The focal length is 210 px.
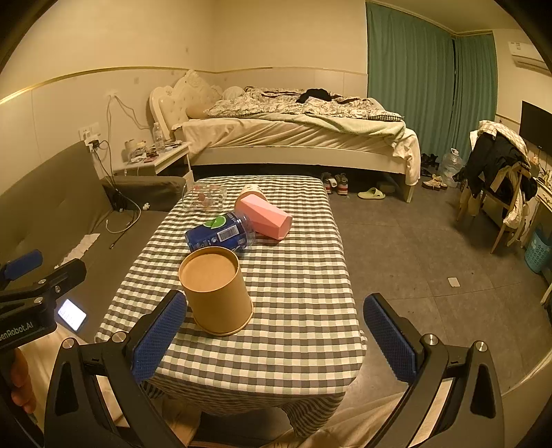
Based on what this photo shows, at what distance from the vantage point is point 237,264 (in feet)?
0.793

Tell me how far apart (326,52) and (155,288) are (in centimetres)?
311.1

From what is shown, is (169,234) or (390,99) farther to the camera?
(390,99)

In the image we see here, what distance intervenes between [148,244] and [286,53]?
295.0 cm

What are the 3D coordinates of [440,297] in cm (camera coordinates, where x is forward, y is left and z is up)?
(80.3, -83.4, -33.8)

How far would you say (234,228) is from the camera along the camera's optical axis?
34.0 centimetres

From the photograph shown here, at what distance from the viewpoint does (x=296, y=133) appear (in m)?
1.384

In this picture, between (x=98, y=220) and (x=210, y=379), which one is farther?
(x=98, y=220)

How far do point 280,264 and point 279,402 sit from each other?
0.220 m

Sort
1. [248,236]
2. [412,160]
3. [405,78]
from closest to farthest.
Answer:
[248,236] < [412,160] < [405,78]

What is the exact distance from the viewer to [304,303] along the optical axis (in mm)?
289

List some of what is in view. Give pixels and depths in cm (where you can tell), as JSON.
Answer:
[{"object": "blue bottle", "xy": [221, 233], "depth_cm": 32.9}, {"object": "pink cup", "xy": [266, 220], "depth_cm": 38.0}, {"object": "checked table", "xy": [297, 290], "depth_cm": 30.9}, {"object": "brown paper cup", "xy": [216, 290], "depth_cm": 20.8}, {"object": "clear box", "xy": [205, 199]}]

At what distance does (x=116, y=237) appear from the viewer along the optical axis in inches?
29.12

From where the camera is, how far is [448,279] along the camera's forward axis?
88.3 cm

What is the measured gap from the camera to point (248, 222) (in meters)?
0.355

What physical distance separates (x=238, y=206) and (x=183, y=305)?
322mm

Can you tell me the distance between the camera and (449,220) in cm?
135.5

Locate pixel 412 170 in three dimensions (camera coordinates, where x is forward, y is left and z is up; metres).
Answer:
(1.353, -1.061, 0.471)
